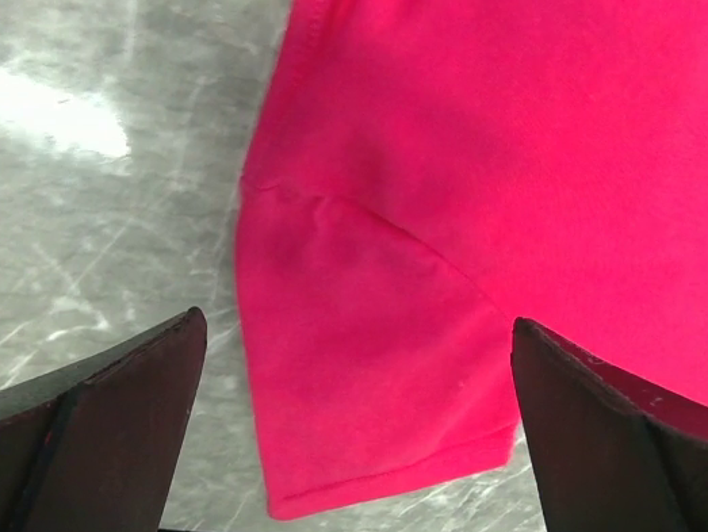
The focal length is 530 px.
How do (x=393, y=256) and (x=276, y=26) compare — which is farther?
(x=393, y=256)

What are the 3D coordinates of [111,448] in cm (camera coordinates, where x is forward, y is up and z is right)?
(10.0, -3.4, -4.5)

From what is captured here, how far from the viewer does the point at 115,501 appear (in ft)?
0.34

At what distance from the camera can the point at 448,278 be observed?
259mm

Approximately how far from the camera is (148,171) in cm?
20.6

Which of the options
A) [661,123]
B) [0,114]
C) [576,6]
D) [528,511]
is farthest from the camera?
[528,511]

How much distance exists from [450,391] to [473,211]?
0.353ft

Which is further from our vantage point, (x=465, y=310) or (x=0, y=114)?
(x=465, y=310)

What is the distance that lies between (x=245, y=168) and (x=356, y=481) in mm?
197

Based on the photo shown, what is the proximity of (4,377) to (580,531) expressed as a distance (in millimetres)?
233

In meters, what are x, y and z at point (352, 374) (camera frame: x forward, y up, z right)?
(0.273, -0.055, 0.000)

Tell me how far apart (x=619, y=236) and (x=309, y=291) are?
169 mm

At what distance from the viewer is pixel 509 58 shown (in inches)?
8.62

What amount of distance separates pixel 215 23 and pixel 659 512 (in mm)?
192

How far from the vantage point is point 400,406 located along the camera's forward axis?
0.29 metres

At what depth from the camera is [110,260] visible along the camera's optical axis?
0.717 feet

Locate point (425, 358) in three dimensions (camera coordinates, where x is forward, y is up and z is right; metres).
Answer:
(0.279, -0.049, 0.038)

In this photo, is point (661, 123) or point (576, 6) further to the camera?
point (661, 123)

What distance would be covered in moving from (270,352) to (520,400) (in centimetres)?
14.3

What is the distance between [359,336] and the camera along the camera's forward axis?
26.2 cm

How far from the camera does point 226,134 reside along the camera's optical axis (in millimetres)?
207

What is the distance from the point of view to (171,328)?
0.13m

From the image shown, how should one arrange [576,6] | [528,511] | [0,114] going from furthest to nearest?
[528,511] > [576,6] > [0,114]
